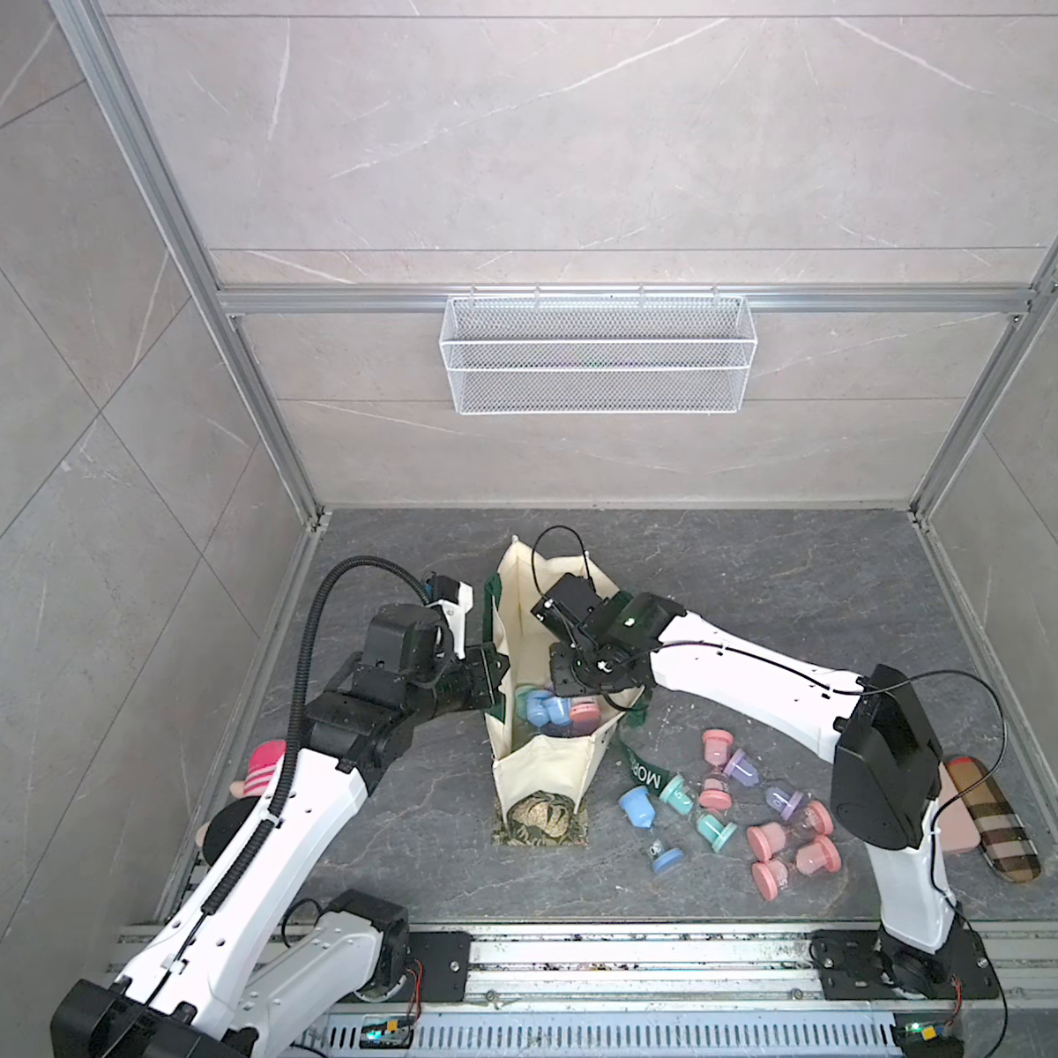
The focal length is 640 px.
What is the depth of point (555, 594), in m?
0.662
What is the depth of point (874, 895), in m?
0.809
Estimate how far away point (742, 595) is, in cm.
110.6
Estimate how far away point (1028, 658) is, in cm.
100.0
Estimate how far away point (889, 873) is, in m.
0.590
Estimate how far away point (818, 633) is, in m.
1.053
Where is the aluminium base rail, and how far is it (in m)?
(836, 976), 0.741 m
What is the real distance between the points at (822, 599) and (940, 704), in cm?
24.0
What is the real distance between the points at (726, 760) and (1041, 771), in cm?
49.0
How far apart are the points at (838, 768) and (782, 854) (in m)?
0.406
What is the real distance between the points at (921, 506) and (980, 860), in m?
0.667
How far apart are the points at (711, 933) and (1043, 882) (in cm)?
42.9
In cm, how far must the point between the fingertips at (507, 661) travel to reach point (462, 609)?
11.0
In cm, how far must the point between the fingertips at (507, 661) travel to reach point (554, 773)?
14.3
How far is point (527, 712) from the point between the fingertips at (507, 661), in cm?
15.0
